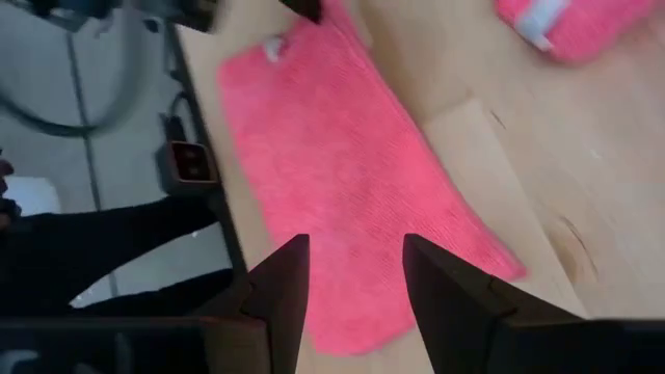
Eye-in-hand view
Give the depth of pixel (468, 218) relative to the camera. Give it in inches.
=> 8.8 inches
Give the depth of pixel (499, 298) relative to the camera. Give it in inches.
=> 2.5 inches
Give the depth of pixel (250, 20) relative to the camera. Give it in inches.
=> 13.3 inches
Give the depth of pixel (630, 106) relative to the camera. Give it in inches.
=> 7.3 inches
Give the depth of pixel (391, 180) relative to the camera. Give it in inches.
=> 10.0 inches
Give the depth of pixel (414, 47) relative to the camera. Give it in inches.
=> 9.8 inches
